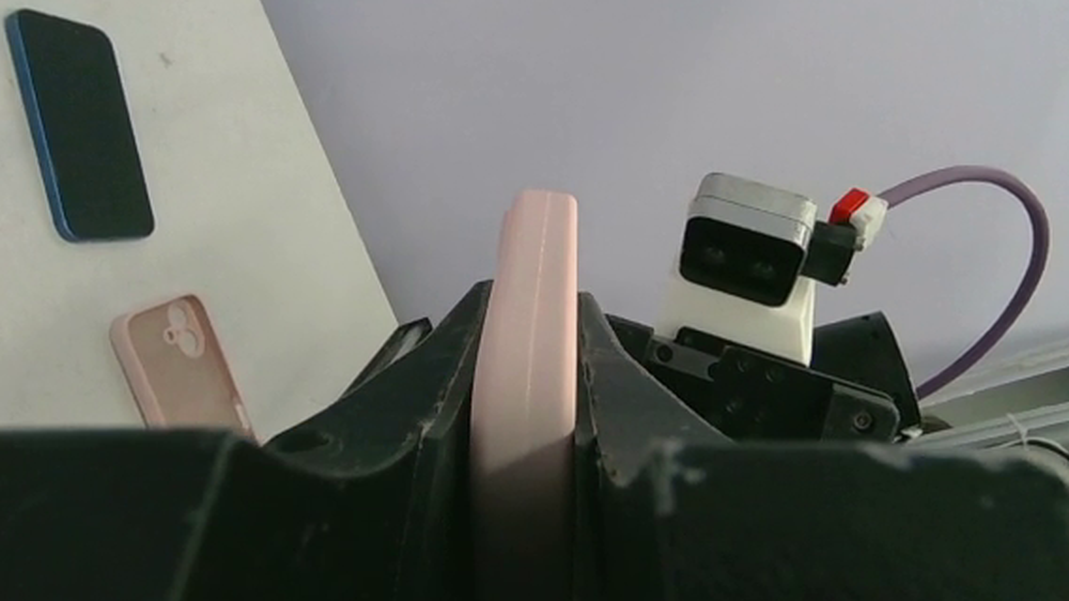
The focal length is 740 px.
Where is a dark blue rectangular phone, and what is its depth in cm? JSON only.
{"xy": [64, 59], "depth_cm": 45.9}
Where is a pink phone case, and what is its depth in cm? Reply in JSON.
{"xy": [164, 342], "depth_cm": 47.5}
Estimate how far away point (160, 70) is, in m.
0.555
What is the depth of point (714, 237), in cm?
25.7
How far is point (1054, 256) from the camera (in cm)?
82.2
